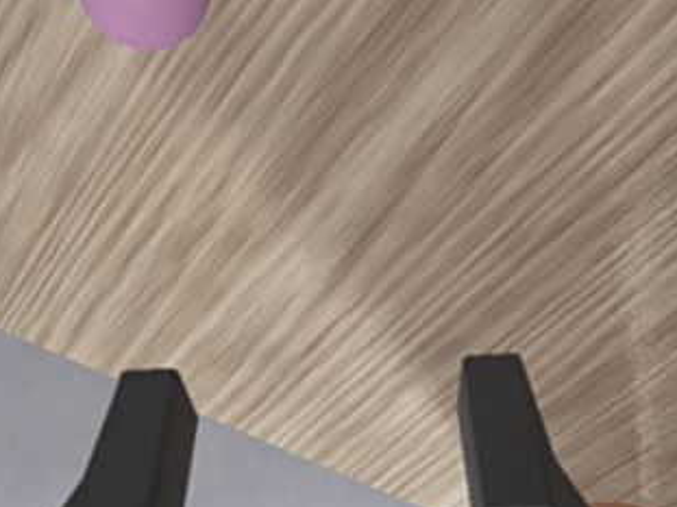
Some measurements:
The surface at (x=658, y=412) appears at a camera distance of 372 millimeters.
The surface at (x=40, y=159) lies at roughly 275 millimeters from the camera.
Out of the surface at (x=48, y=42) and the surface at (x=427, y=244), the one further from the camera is the surface at (x=427, y=244).
